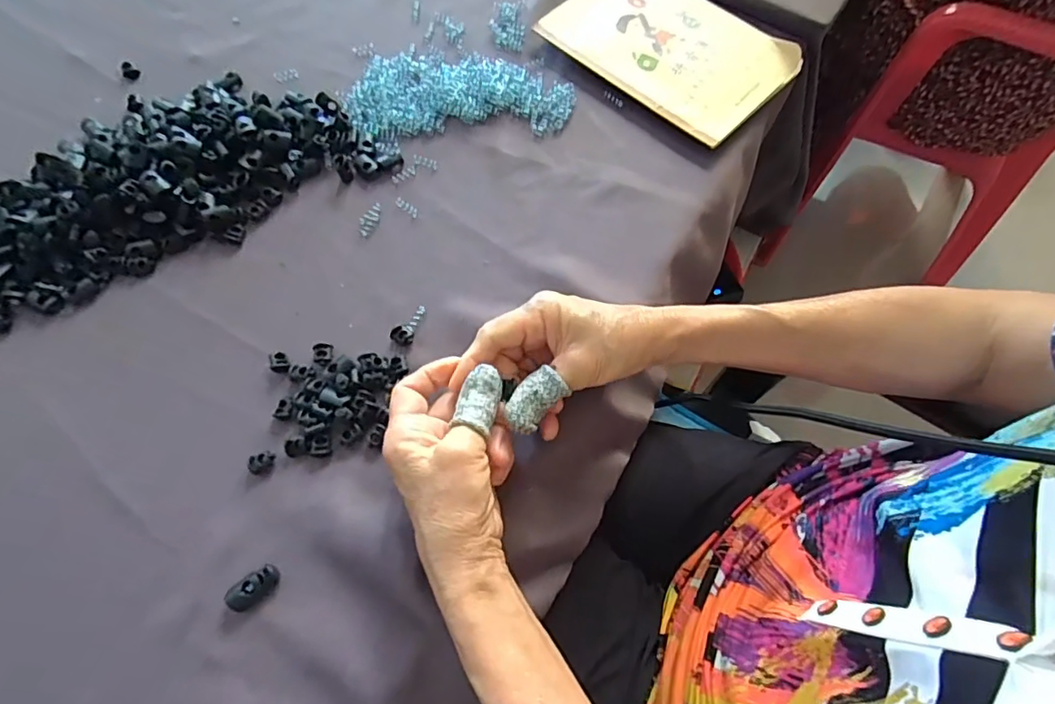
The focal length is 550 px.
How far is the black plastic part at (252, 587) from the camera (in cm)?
32.1
